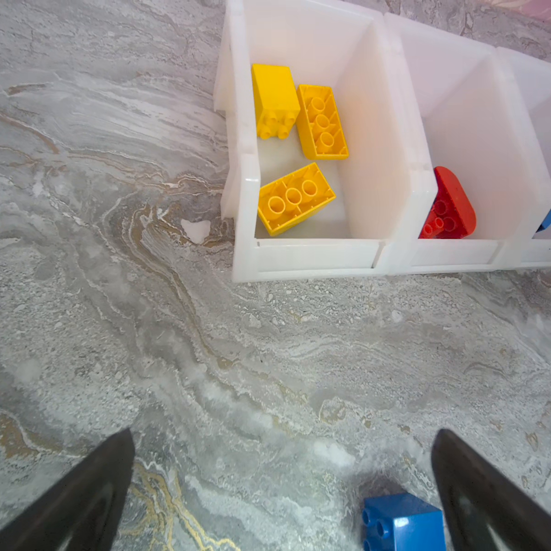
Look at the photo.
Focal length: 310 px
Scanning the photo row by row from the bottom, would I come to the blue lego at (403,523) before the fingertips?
yes
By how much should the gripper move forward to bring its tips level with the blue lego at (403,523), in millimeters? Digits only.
43
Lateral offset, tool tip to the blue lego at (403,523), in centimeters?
right by 7.6
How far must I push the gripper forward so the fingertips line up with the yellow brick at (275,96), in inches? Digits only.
8.2
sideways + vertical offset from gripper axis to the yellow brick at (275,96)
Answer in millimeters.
left by 3; up by 92
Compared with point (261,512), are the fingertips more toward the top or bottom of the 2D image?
top
